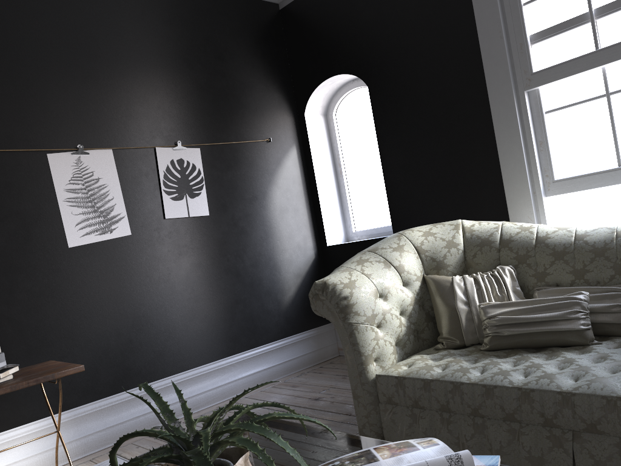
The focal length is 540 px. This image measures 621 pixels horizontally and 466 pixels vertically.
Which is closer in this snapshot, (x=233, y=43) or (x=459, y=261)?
(x=459, y=261)

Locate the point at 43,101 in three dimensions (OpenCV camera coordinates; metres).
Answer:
(-1.84, -0.98, 3.71)

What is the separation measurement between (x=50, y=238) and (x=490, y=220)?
10.2ft

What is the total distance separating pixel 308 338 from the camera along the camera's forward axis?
5073 millimetres

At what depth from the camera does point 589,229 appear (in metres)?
3.01

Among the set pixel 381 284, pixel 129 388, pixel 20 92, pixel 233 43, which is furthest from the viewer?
pixel 233 43

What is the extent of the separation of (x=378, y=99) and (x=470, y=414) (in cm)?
295

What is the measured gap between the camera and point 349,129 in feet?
17.4

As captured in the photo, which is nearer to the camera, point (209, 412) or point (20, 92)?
point (20, 92)

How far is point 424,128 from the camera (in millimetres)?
4305

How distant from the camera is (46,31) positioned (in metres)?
3.78

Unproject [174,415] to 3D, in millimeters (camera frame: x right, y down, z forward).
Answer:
(-288, 364, 1139)

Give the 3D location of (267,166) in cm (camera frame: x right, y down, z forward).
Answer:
(-40, -72, 499)

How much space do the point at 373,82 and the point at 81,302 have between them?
291cm

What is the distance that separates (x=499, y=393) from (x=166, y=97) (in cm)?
339

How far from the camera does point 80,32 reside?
394 cm

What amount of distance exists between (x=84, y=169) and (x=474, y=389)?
3.00 metres

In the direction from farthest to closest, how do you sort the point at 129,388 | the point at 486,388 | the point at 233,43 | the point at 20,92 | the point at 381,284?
the point at 233,43
the point at 129,388
the point at 20,92
the point at 381,284
the point at 486,388

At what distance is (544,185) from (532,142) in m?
0.30

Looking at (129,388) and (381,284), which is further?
(129,388)

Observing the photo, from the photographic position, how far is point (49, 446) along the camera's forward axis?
347 centimetres

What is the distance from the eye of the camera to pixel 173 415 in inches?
44.8

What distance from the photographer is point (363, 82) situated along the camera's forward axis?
16.6 ft
